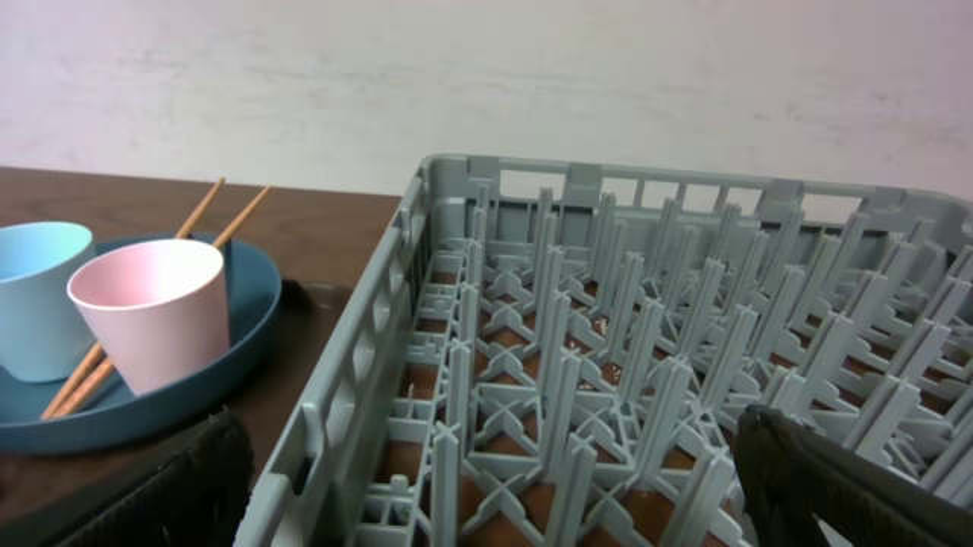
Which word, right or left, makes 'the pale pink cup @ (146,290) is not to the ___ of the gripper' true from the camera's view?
right
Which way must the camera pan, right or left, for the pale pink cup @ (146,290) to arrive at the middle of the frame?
left
